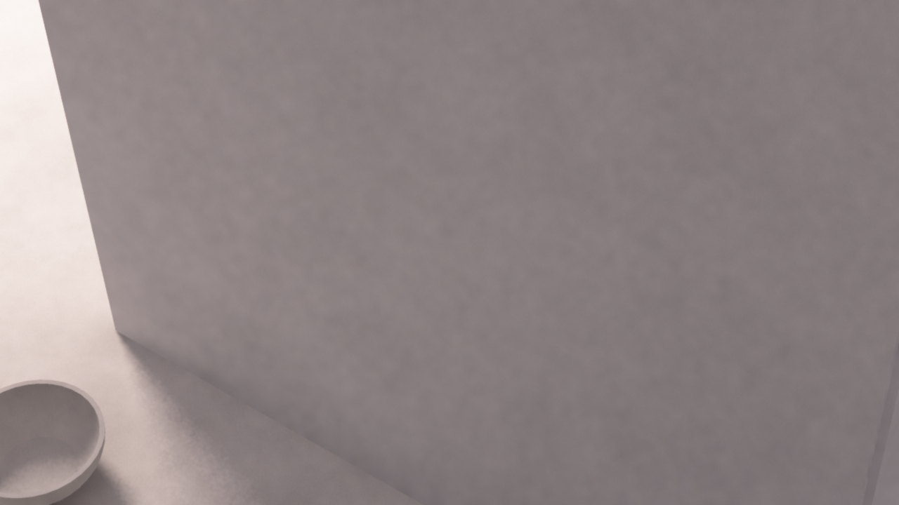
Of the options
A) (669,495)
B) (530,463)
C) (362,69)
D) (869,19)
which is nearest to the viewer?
(869,19)

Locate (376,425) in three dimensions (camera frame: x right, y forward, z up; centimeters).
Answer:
(-4.1, 102.5, -9.6)

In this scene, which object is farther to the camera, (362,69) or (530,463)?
(530,463)

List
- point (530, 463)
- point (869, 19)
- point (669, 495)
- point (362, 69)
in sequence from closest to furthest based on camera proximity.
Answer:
point (869, 19)
point (362, 69)
point (669, 495)
point (530, 463)

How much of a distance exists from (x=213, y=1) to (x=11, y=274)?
14.98 inches

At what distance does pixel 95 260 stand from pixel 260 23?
1.240 feet

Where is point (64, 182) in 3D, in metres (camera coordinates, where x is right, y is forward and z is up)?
(-0.258, 1.241, 0.047)

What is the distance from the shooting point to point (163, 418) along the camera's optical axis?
1.10 meters

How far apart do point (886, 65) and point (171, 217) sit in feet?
1.58

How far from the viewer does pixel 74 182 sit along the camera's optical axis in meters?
1.24

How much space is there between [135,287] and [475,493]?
9.66 inches

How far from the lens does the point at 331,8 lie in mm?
818

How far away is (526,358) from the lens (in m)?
0.90

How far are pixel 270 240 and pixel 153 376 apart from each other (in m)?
0.19

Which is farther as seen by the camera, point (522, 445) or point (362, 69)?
point (522, 445)

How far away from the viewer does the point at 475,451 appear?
0.98 metres

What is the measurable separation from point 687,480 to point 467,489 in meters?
0.17

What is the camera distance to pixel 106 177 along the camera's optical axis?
1.03m

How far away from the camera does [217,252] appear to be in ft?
3.32

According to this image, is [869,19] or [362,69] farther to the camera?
[362,69]

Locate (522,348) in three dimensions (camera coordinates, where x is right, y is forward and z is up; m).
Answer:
(0.035, 0.893, -0.047)

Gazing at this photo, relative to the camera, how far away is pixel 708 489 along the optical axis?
87.3 centimetres

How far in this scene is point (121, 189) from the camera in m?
1.03
